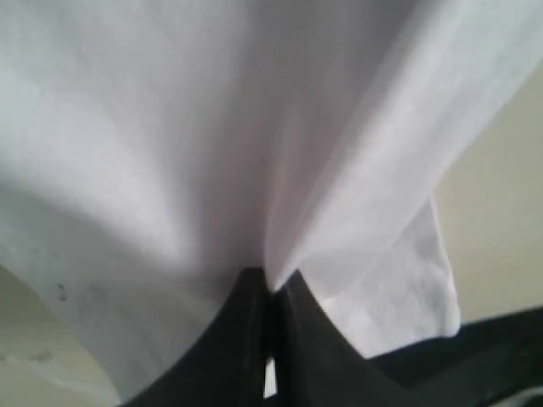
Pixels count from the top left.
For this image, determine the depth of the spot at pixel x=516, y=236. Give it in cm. About 18cm.
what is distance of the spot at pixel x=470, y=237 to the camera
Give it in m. About 0.18m.
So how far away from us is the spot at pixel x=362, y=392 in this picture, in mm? About 67mm.
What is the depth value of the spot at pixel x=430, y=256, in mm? About 179mm.
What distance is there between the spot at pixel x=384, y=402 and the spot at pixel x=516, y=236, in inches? About 6in.
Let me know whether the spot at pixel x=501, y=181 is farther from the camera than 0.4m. No.
